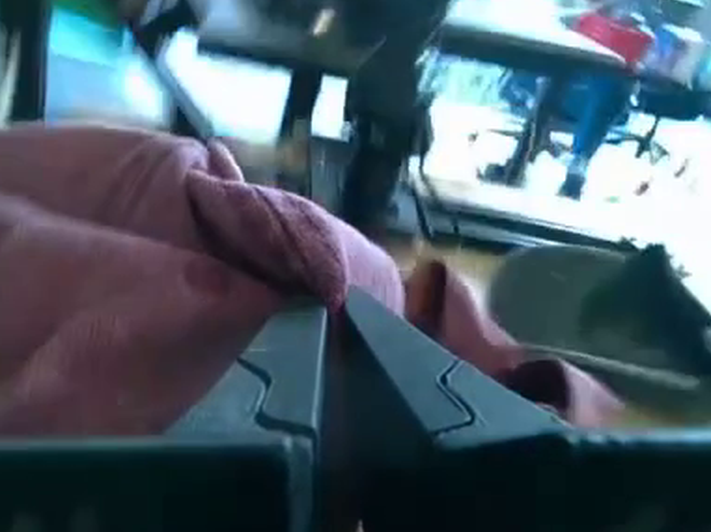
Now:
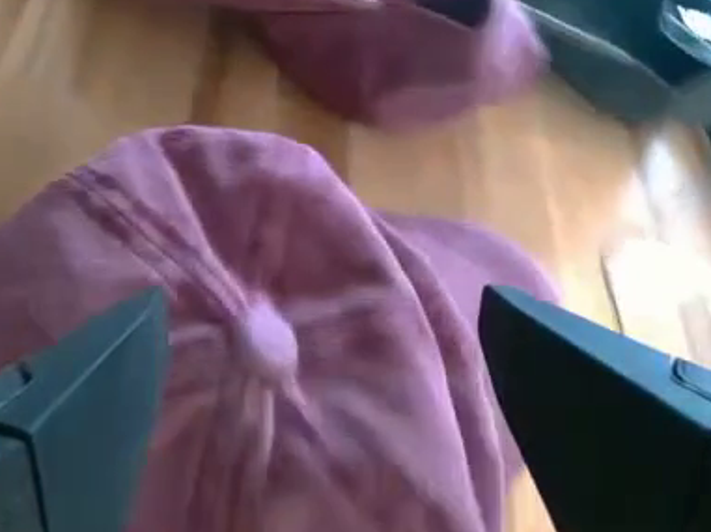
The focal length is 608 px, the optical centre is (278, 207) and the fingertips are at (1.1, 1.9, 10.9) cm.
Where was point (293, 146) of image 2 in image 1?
out of view
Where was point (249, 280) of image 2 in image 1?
out of view
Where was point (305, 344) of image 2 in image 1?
out of view
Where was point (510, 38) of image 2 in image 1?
[589, 404]
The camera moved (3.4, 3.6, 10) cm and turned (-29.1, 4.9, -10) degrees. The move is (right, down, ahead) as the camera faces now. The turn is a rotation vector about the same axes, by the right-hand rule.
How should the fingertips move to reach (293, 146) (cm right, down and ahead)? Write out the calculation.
In image 1: out of view, so can't triangulate
Depth ≈ 17.3 cm
Right of the camera = (x − centre x) × depth ÷ focal length = (293 − 278) × 17.3 ÷ 608 = 0.4 cm
Down from the camera = (y − centre y) × depth ÷ focal length = (146 − 207) × 17.3 ÷ 608 = -1.7 cm
From the fingertips = (right, down, depth) − fingertips = (0.4, -1.7, 17.3) − (1.1, 1.9, 10.9) = (-0.7, -3.6, 6.4) cm
Between the fingers? no
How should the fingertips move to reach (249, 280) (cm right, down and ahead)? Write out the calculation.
In image 1: out of view, so can't triangulate
Depth ≈ 15.3 cm
Right of the camera = (x − centre x) × depth ÷ focal length = (249 − 278) × 15.3 ÷ 608 = -0.7 cm
Down from the camera = (y − centre y) × depth ÷ focal length = (280 − 207) × 15.3 ÷ 608 = 1.8 cm
From the fingertips = (right, down, depth) − fingertips = (-0.7, 1.8, 15.3) − (1.1, 1.9, 10.9) = (-1.8, -0.1, 4.4) cm
Between the fingers? no
